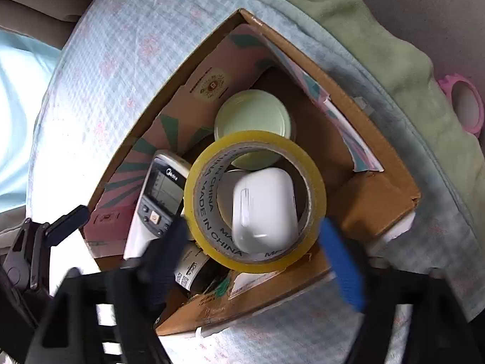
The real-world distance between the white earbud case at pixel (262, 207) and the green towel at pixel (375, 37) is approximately 225 mm.
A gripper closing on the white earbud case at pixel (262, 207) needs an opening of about 43 mm.
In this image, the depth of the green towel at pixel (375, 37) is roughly 190 mm.
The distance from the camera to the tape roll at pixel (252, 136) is 136 mm.
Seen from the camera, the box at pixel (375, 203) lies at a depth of 123 mm.
